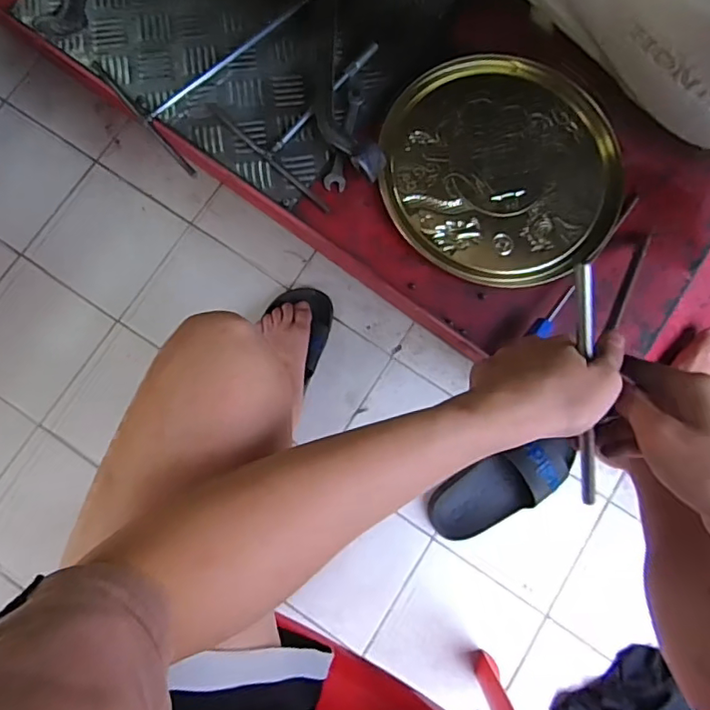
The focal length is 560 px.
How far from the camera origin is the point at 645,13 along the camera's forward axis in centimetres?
33.2

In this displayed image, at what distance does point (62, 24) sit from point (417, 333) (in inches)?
24.89

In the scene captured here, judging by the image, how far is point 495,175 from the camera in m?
0.61

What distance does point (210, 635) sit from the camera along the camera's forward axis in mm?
288

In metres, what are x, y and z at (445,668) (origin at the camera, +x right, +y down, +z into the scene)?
(0.124, 0.442, 0.844)

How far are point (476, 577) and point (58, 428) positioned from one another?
67.2cm

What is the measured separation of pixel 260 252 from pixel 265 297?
7.7 centimetres

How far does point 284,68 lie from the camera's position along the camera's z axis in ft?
1.98

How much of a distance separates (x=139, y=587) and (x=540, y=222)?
51.9cm

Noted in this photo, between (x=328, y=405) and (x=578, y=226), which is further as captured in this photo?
(x=328, y=405)

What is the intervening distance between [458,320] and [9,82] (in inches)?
35.18

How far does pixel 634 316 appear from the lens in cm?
60.8

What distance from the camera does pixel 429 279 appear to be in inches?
23.06

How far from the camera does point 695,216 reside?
634 millimetres

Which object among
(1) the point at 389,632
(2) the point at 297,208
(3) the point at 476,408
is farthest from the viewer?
(1) the point at 389,632

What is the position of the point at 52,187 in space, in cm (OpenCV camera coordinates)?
(-51.0, -28.3, 87.9)

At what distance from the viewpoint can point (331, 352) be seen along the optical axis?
889 millimetres

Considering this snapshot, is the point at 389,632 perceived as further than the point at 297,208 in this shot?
Yes

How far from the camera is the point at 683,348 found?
2.612 ft

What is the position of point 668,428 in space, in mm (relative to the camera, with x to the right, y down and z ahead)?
(185, 42, 353)

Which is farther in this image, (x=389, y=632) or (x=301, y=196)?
(x=389, y=632)

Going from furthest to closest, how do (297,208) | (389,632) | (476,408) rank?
(389,632), (297,208), (476,408)

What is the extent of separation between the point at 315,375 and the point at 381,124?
1.351ft
